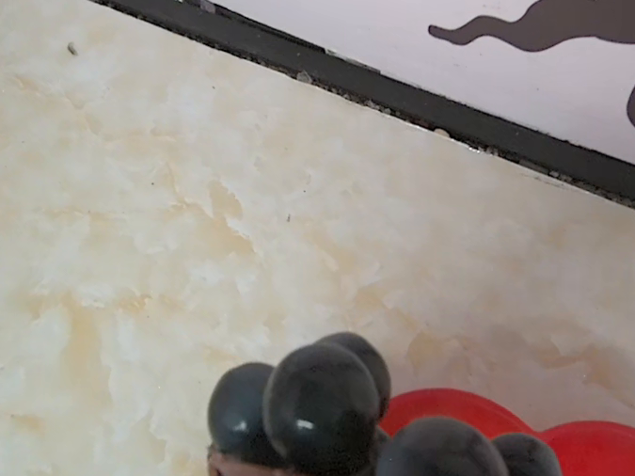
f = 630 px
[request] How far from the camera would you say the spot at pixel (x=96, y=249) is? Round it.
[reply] 35 cm
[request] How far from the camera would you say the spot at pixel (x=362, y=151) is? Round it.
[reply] 37 cm
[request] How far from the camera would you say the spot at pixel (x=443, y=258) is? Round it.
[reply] 34 cm
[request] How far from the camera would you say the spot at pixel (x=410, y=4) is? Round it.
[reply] 37 cm
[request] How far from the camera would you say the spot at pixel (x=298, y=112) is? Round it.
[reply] 38 cm
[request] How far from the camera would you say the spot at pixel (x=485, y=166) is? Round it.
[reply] 36 cm
